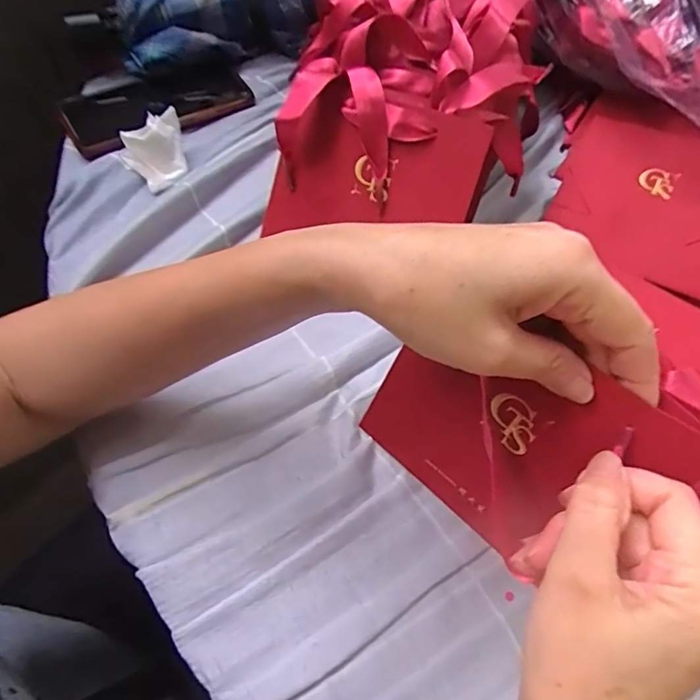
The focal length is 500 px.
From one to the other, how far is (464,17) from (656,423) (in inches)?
13.72

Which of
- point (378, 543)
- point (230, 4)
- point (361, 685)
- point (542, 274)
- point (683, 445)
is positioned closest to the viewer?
point (542, 274)

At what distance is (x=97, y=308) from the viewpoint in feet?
0.795

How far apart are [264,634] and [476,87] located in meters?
0.364

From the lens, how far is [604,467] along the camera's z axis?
20.4 centimetres

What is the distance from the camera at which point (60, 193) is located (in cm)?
39.4

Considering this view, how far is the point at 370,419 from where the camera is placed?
31.7 cm

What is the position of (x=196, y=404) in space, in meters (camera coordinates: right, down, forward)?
(-0.100, 0.035, 0.326)

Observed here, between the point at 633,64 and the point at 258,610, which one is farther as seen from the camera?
the point at 633,64

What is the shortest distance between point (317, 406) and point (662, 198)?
0.334m

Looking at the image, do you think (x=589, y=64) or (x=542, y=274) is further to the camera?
(x=589, y=64)

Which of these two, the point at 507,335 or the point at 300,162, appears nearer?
the point at 507,335

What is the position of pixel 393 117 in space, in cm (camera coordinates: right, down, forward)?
(2.9, -15.7, 33.7)

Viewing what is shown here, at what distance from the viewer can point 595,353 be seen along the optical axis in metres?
0.201

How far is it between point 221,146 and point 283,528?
33.1cm

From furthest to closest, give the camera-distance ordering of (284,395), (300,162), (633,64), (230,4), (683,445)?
(230,4) > (633,64) > (300,162) > (284,395) > (683,445)

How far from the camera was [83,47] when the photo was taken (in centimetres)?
45.6

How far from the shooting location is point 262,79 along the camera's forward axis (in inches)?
19.50

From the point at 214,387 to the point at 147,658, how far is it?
0.227 metres

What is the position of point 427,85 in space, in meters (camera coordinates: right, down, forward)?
(0.055, -0.187, 0.354)

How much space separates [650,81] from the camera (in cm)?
41.6

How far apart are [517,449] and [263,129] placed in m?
0.365

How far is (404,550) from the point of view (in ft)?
0.956
